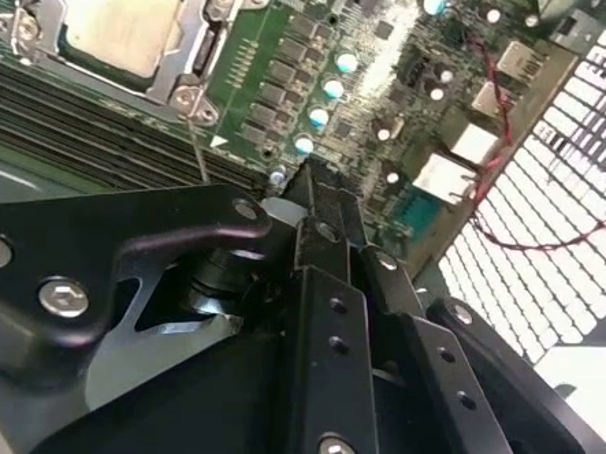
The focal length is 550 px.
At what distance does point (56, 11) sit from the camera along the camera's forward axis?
21.5 centimetres

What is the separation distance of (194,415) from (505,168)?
188 mm

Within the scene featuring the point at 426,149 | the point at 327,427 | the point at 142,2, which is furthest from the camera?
the point at 426,149

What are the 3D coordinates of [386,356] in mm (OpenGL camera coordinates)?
(15, -24, -100)

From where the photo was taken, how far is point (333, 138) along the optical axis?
0.252 m

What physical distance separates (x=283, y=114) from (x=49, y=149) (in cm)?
11.1

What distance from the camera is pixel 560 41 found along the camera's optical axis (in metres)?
0.207

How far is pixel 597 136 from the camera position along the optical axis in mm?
177

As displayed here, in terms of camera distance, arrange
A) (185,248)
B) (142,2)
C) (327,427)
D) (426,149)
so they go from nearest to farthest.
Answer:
(327,427)
(185,248)
(142,2)
(426,149)

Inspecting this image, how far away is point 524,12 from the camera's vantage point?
0.225m

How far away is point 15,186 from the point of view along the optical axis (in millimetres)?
248

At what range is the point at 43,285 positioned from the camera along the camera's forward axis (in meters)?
0.069

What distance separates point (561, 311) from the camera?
0.163 meters

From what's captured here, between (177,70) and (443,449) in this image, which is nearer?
(443,449)

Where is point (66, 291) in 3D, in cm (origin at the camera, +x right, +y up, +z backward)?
(-3.1, -0.8, -7.0)

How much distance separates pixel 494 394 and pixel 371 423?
42 mm

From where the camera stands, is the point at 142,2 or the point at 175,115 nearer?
the point at 142,2

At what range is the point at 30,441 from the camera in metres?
0.062

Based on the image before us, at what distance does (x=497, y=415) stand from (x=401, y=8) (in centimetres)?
17.6

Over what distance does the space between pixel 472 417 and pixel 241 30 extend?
19.1cm

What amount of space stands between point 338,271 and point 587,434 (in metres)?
0.052

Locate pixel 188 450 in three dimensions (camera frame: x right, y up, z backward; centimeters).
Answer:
(-1.3, -2.6, -6.3)

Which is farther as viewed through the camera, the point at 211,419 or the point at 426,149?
the point at 426,149
